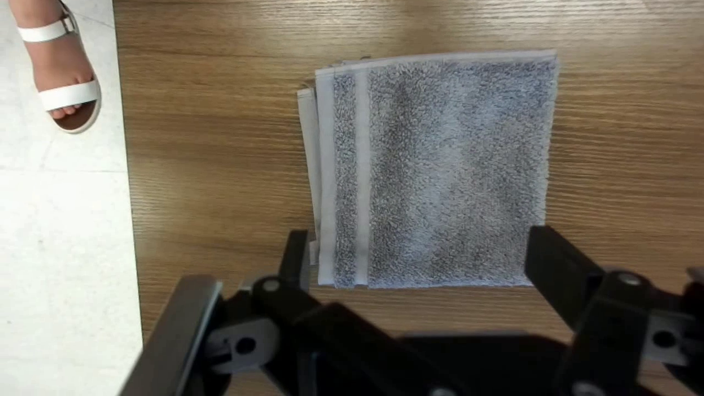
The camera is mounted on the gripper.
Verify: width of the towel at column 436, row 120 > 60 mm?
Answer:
Yes
